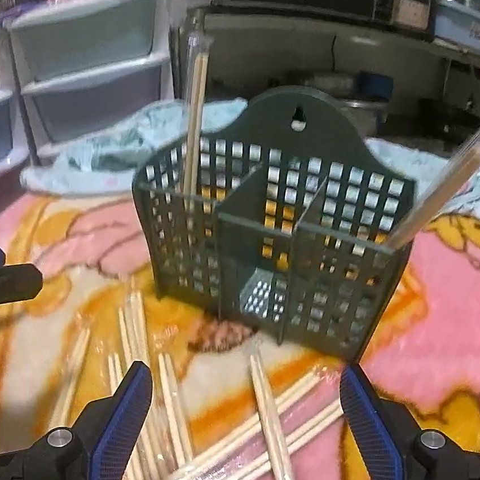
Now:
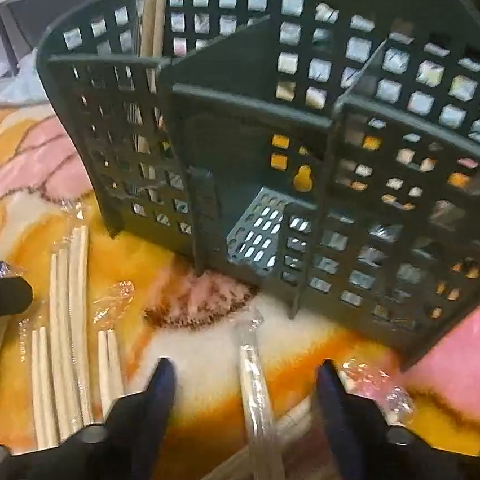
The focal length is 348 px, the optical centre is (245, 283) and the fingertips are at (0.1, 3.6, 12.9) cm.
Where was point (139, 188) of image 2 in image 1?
[186, 268]
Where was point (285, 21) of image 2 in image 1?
[271, 166]
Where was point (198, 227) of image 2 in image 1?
[223, 292]
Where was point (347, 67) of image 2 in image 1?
[306, 193]
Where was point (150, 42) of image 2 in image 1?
[190, 175]
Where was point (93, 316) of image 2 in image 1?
[153, 346]
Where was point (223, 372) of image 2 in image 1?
[241, 375]
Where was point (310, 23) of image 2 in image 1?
[285, 168]
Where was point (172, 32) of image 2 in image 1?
[201, 167]
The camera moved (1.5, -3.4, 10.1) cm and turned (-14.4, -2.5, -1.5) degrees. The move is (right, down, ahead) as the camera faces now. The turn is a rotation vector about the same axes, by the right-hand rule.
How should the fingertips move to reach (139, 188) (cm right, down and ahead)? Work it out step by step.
Same point in image 1: (186, 268)
Lens distortion: too large to triangulate
Estimated depth ≈ 14.2 cm
Right of the camera ≈ -4.6 cm
Down from the camera ≈ -4.1 cm
Offset = (right, down, depth) − fingertips = (-4.6, -4.1, 14.2) − (0.1, 3.6, 12.9) = (-4.7, -7.7, 1.3) cm
Between the fingers? no
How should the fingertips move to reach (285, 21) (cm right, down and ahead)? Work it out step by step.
Same point in image 1: (271, 166)
Lens distortion: too large to triangulate
Estimated depth ≈ 11.3 cm
Right of the camera ≈ 1.7 cm
Down from the camera ≈ -10.8 cm
Offset = (right, down, depth) − fingertips = (1.7, -10.8, 11.3) − (0.1, 3.6, 12.9) = (1.6, -14.4, -1.6) cm
Between the fingers? no
